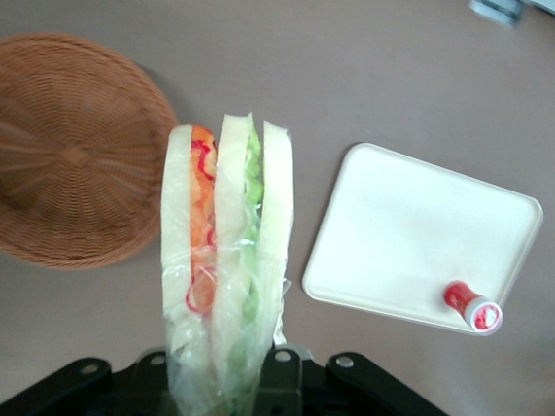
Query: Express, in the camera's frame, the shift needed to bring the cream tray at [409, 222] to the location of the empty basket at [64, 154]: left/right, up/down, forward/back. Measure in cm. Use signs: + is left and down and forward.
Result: (+50.2, -9.9, -12.2)
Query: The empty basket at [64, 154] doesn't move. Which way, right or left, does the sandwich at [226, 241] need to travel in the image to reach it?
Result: left
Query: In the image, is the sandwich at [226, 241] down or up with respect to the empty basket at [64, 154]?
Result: down
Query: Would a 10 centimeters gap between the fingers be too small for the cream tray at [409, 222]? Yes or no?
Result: yes
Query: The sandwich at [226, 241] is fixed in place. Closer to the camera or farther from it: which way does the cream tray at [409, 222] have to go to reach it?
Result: closer
